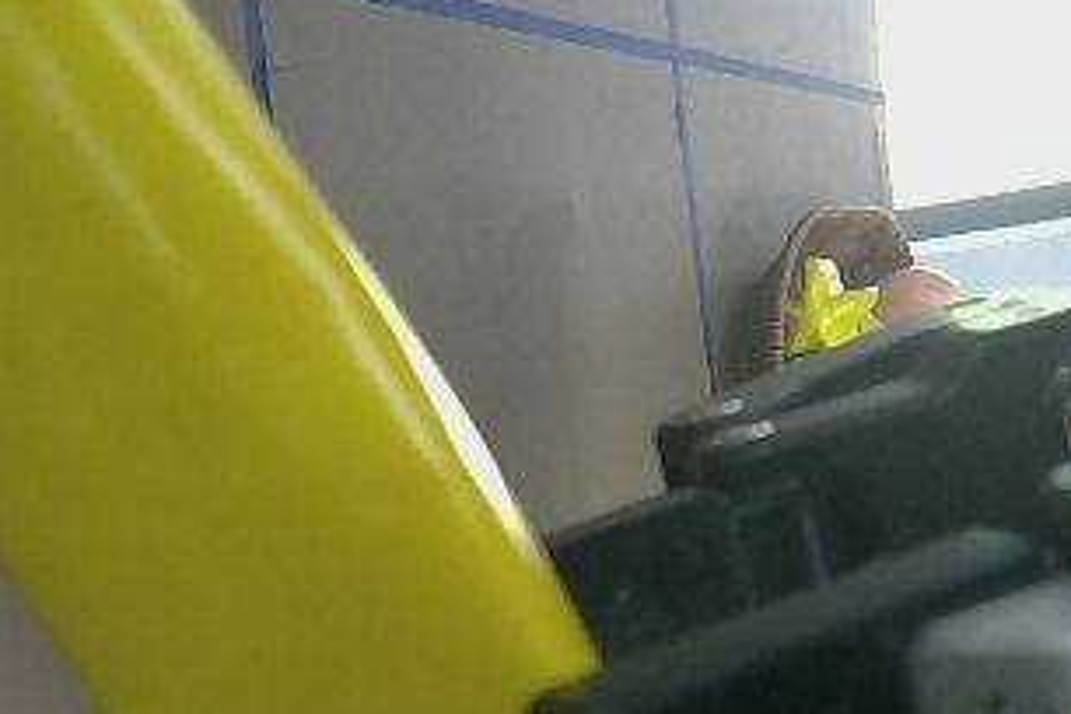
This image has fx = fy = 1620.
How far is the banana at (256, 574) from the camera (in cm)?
12.3
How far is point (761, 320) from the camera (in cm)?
102.3
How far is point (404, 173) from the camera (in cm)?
70.0
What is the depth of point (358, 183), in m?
0.673
